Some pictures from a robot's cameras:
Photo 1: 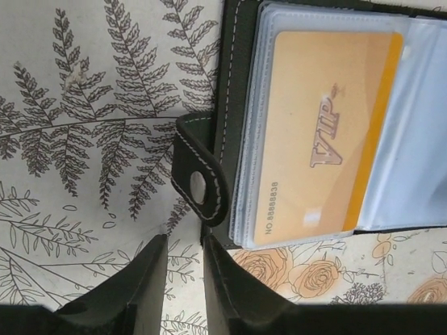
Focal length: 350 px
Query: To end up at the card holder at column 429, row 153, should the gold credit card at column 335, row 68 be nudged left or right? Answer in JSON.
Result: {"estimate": "right"}
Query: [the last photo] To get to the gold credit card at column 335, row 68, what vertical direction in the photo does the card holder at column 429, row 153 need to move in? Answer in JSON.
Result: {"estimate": "up"}
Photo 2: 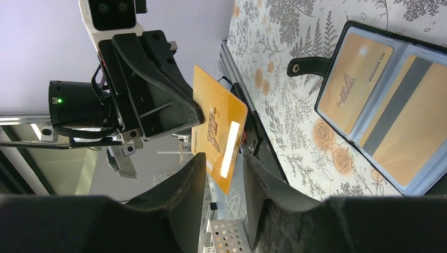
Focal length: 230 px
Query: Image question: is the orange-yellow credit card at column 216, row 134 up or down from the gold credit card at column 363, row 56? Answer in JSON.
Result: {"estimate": "down"}
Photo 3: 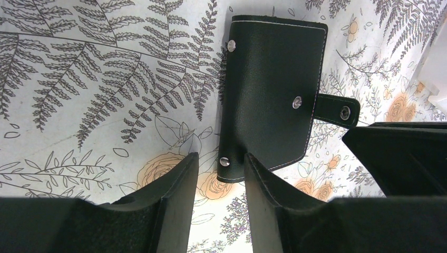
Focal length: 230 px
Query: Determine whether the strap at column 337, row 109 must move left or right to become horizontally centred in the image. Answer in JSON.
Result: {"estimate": "left"}
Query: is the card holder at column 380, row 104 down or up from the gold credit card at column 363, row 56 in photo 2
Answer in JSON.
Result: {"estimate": "down"}
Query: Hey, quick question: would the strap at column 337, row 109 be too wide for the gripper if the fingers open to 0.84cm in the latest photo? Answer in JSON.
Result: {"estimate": true}
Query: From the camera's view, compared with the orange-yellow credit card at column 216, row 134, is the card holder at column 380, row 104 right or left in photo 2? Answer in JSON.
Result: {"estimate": "right"}
